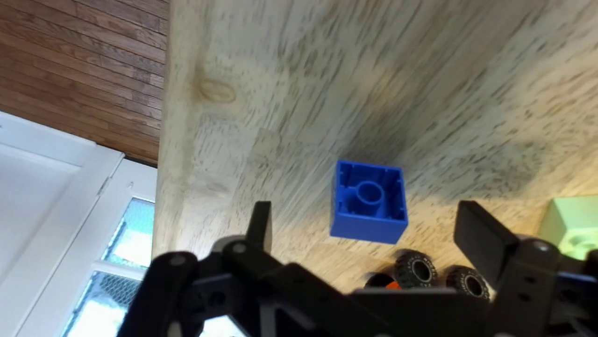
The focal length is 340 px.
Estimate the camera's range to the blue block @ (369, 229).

0.149 m

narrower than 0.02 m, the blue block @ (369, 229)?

no

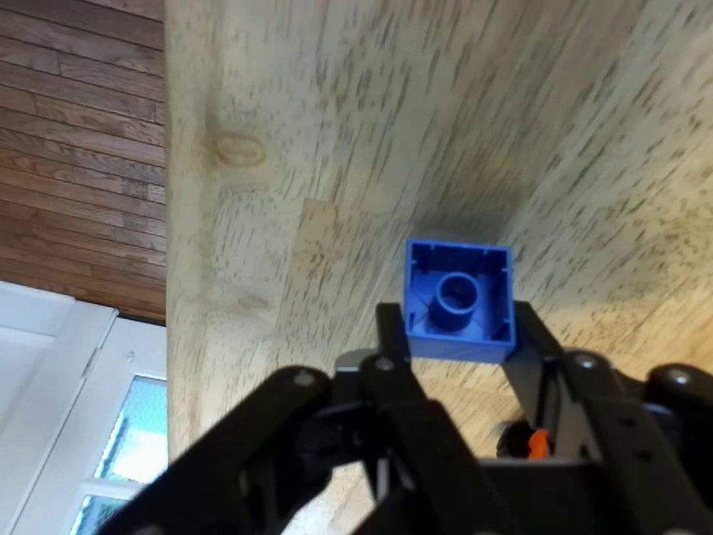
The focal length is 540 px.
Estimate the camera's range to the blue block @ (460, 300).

0.161 m

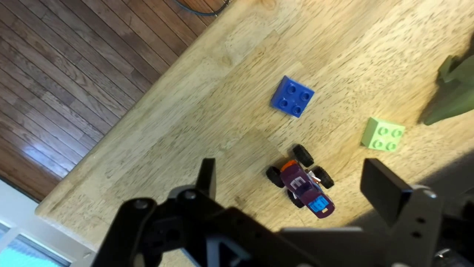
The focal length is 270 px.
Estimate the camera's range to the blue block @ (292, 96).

0.280 m

